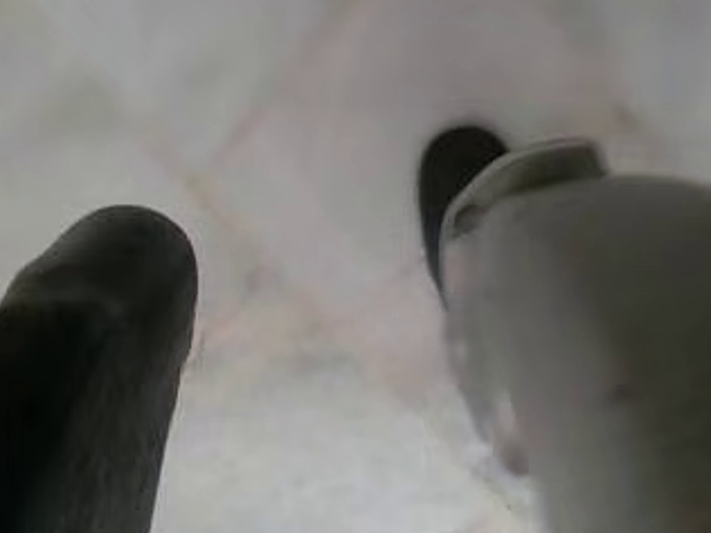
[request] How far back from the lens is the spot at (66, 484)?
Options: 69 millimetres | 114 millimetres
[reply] 69 millimetres
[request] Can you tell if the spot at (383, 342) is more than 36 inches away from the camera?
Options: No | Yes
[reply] No
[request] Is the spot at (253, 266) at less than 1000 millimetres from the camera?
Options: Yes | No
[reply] Yes
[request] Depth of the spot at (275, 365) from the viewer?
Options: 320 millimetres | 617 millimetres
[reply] 617 millimetres
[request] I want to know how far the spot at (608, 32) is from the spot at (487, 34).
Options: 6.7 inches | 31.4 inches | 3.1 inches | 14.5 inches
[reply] 3.1 inches
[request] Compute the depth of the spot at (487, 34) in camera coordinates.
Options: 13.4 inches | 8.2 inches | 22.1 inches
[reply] 22.1 inches
